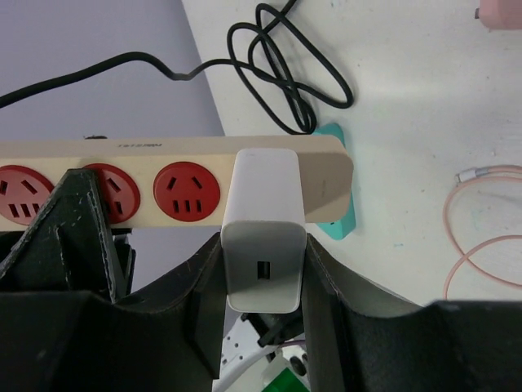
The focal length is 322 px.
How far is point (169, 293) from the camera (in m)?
0.08
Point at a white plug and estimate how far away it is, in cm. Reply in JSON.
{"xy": [262, 212], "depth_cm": 11.7}
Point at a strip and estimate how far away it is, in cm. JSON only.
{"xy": [163, 147], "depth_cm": 17.2}
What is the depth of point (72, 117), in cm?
54.1
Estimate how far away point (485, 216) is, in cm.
27.3
